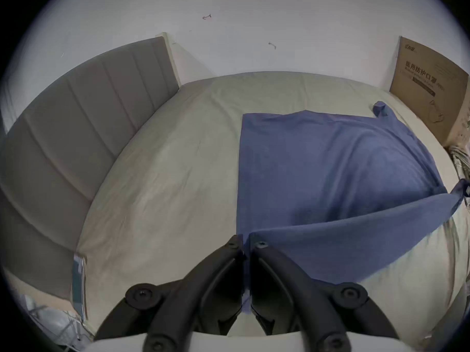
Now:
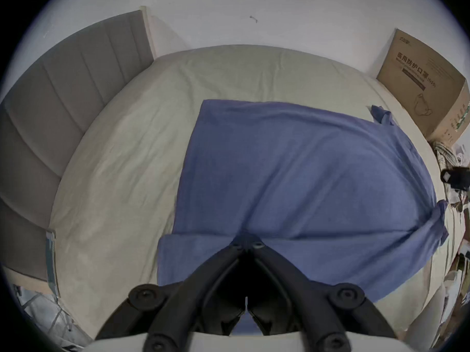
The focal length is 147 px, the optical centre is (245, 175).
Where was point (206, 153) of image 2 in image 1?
[260, 187]
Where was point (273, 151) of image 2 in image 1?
[319, 183]
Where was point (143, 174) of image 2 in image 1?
[198, 206]
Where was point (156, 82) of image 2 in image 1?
[189, 111]
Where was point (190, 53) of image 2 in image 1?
[215, 81]
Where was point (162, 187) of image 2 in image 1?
[220, 219]
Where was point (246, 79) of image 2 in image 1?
[279, 110]
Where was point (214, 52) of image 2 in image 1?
[239, 80]
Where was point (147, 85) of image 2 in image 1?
[180, 113]
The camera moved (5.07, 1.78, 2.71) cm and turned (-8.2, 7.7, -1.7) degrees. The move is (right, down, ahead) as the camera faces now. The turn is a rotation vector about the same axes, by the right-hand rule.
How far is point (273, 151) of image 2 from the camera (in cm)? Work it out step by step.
Match in image 1: (319, 183)
Lens distortion: too large to triangulate
Estimated depth ≈ 21.2 cm
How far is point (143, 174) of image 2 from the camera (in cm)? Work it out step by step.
Match in image 1: (198, 206)
Lens distortion: too large to triangulate
Estimated depth ≈ 19.6 cm
